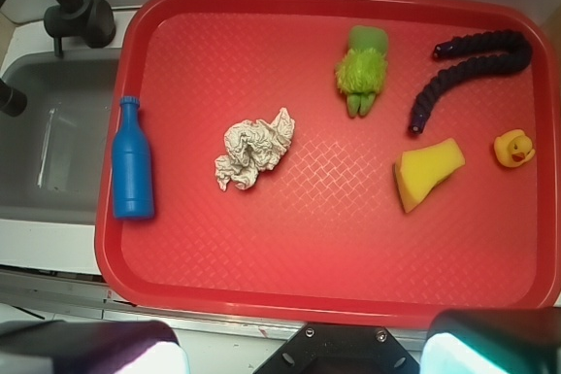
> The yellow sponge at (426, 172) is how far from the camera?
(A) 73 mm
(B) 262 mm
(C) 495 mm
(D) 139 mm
(B)
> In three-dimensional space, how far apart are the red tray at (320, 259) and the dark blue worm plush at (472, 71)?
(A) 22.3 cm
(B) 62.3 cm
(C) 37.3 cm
(A)
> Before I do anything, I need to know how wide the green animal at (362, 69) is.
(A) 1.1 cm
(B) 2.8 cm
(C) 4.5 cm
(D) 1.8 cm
(C)
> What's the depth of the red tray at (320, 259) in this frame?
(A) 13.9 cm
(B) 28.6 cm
(B)
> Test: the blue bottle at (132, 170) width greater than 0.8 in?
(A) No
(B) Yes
(B)
